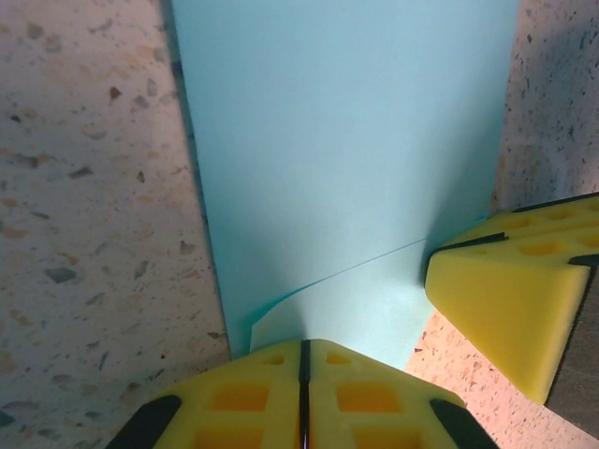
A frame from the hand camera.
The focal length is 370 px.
Of pixel (x=407, y=352) and the paper located at (x=347, y=140), the camera is farther from pixel (x=407, y=352).
As the crow flies, the paper located at (x=347, y=140) to pixel (x=556, y=375) is 0.072 meters.
A string stretched from pixel (x=481, y=308) to pixel (x=429, y=238) would measure 0.025 meters.
In camera coordinates, pixel (x=481, y=308) has a depth of 0.094 meters.
The distance separating pixel (x=407, y=352) and pixel (x=411, y=56) is roughly 0.088 meters.
Measured from the camera, pixel (x=429, y=238) is 0.110 meters away.
